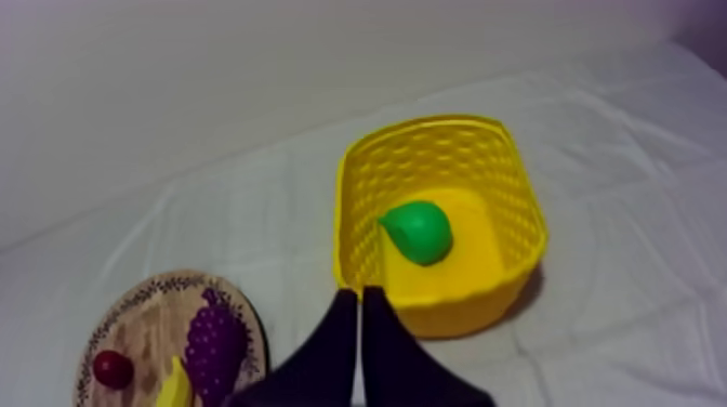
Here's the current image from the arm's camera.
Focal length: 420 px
Prompt: Tell me the distance from the camera to pixel 136,328. (in inches)
Response: 18.7 inches

Prompt: How far from the camera would you say pixel 709,262 is? (in inches)
Response: 14.6 inches

Prompt: Distance of pixel 538,244 from the lens? (in inches)
Response: 13.0 inches

Prompt: What's the depth of pixel 562,103 in this frame? (in inches)
Response: 23.6 inches

Prompt: What's the depth to pixel 32,187? (in inches)
Response: 24.1 inches

Prompt: Please determine how far apart pixel 709,262 and pixel 562,103 are. (in inches)
Response: 13.2 inches

Prompt: I want the one farther from the camera, pixel 590,389 or pixel 575,76.
Response: pixel 575,76

